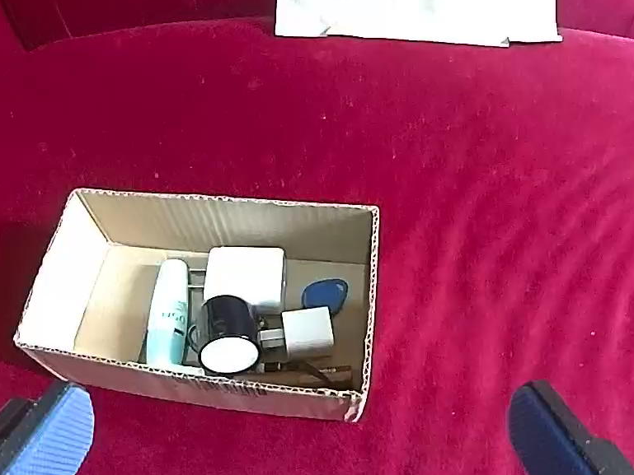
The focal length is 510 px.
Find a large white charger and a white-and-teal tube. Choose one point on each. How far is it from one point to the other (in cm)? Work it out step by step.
Large white charger: at (244, 275), depth ≈ 32.3 cm
White-and-teal tube: at (167, 314), depth ≈ 31.4 cm
Offset in the image plane ≈ 5.5 cm
Depth offset = 32.3 - 31.4 = 0.9 cm
Straight-line distance = √(offset in the image plane² + depth offset²) = √(5.5² + 0.9²) = 5.6 cm
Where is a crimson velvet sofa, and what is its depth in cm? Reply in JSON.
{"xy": [603, 244], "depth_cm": 33.9}
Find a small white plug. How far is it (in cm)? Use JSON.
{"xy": [307, 328], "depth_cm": 29.7}
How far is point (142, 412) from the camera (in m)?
0.305
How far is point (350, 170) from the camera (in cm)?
39.2
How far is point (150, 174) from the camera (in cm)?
40.9
